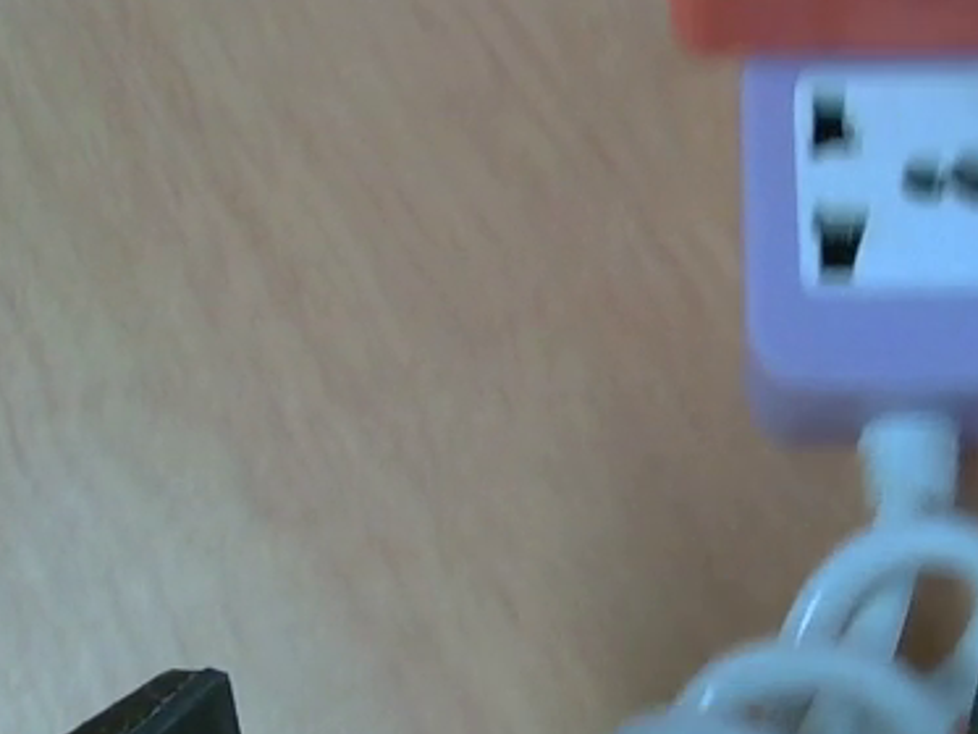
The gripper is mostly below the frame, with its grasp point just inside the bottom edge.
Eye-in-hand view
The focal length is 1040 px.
> If the end effector travels 3 cm straight along where it's pointed, does it stop short of the purple socket block located at x=932, y=239?
yes
